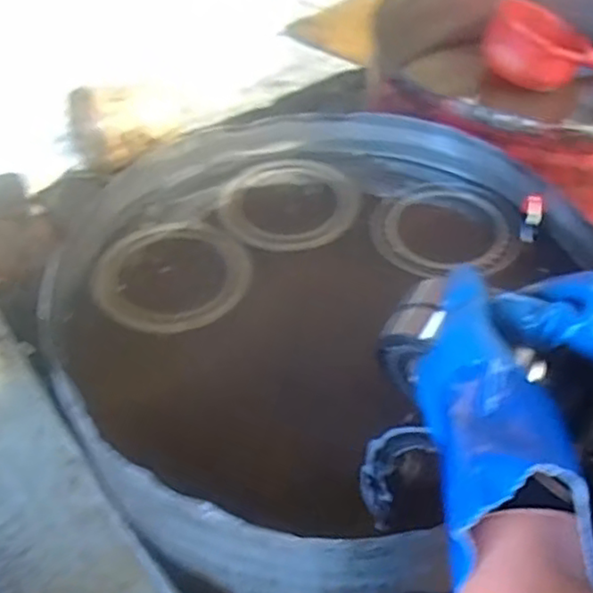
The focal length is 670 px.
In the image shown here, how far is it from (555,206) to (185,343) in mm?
430

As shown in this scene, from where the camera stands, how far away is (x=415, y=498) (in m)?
0.615

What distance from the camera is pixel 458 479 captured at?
0.314 meters

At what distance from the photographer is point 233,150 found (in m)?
0.858

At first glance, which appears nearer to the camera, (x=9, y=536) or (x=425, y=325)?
(x=425, y=325)

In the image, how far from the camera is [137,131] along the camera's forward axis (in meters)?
1.302

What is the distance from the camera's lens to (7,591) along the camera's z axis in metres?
0.696

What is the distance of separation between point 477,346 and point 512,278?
1.204ft

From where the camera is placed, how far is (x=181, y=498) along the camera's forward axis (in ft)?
1.643

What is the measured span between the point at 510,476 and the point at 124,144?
3.706 feet

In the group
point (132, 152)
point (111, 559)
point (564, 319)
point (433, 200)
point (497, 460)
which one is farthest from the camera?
point (132, 152)

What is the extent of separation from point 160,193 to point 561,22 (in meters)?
0.763

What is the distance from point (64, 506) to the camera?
758mm

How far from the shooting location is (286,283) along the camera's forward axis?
0.721 metres

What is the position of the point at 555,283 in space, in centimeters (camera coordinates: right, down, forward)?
(17.4, -0.9, 44.8)

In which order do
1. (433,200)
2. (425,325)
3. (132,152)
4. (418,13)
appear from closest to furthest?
(425,325) → (433,200) → (418,13) → (132,152)

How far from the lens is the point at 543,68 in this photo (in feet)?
3.550

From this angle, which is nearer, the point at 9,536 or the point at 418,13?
the point at 9,536

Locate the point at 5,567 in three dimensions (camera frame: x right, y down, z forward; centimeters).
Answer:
(-30.9, 28.8, 71.3)

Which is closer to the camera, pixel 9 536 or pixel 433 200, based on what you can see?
pixel 9 536

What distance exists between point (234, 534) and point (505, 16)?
0.926 meters

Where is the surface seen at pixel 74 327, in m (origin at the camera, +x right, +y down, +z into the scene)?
(-0.224, 0.032, 0.688)

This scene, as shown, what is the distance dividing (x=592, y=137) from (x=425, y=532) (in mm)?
544
